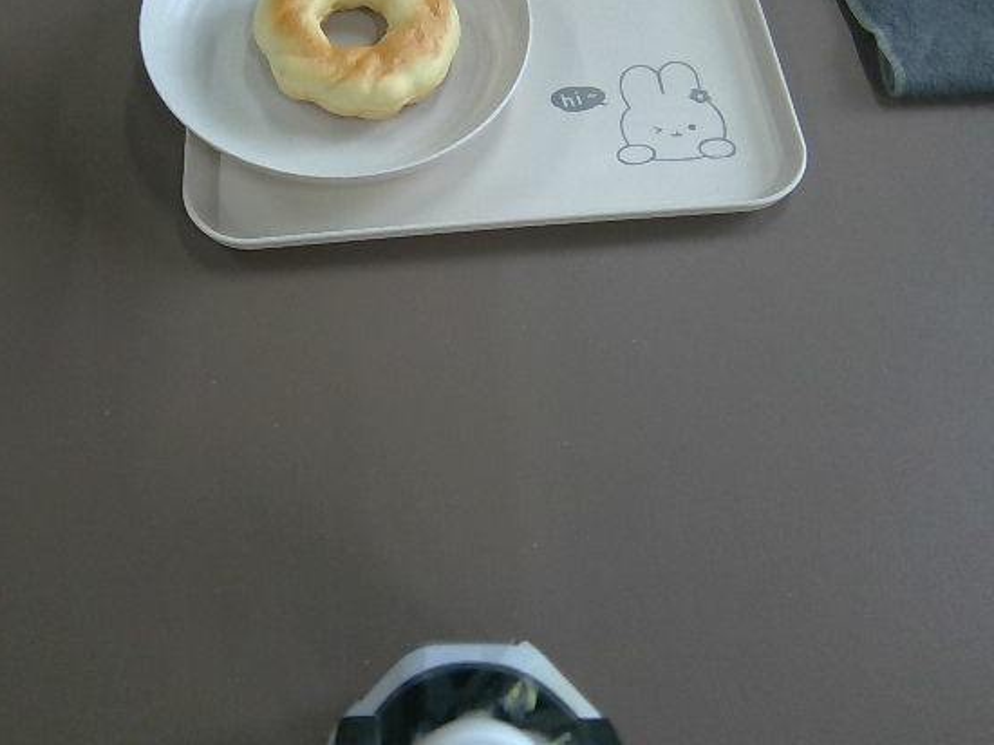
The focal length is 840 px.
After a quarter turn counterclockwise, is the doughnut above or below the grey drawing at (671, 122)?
below

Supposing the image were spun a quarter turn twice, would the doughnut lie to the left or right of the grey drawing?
right

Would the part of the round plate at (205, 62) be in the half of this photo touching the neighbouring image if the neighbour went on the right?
no

